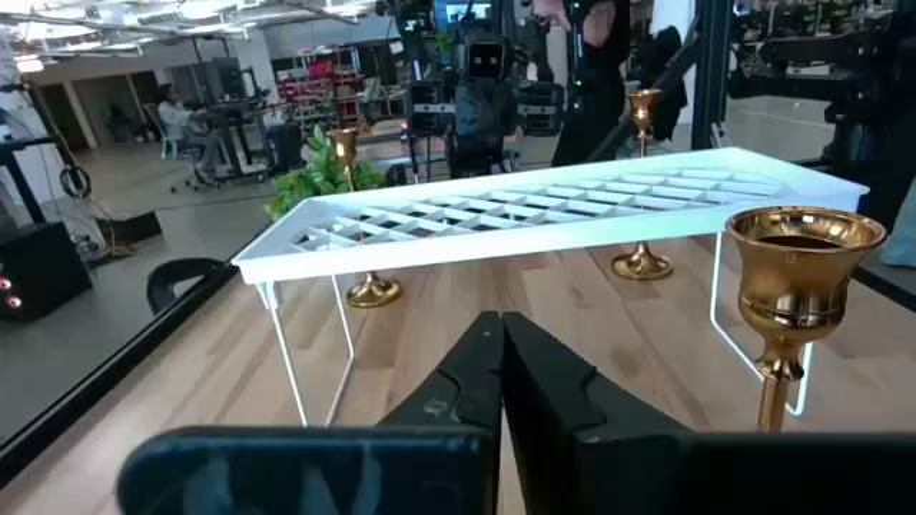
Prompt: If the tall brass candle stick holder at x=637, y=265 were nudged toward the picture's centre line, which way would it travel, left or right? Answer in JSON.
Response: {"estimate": "left"}

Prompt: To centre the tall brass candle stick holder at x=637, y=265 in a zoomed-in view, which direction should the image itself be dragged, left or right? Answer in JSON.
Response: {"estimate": "left"}

